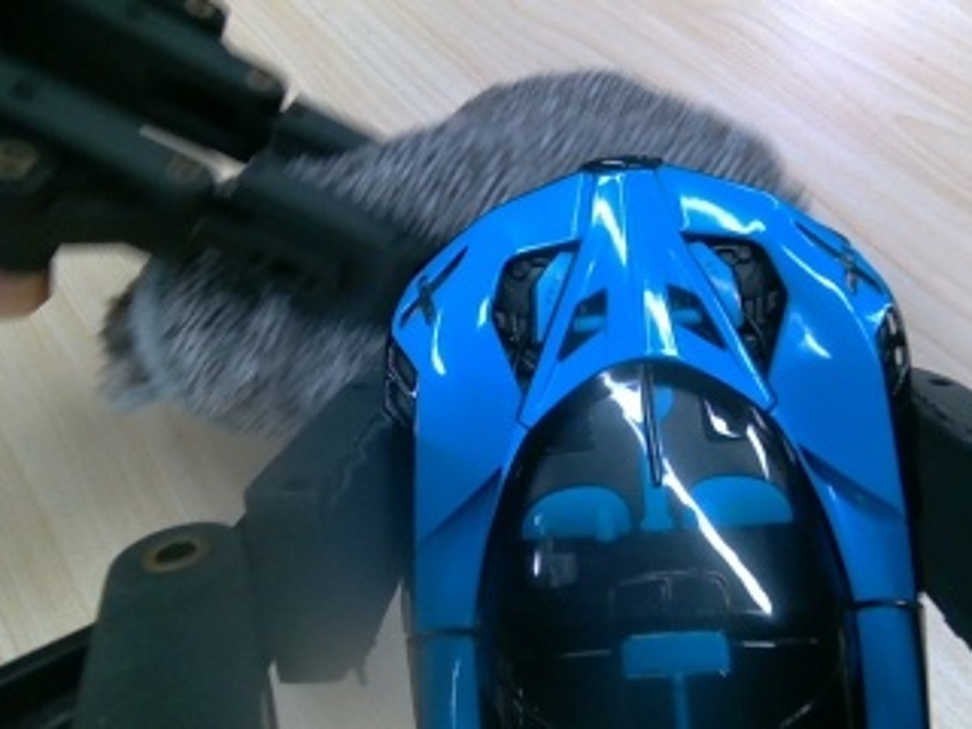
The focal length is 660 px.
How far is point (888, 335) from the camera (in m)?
0.072
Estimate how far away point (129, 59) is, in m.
0.125
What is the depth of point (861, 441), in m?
0.069
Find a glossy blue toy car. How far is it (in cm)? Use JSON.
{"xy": [648, 369], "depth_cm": 7.1}
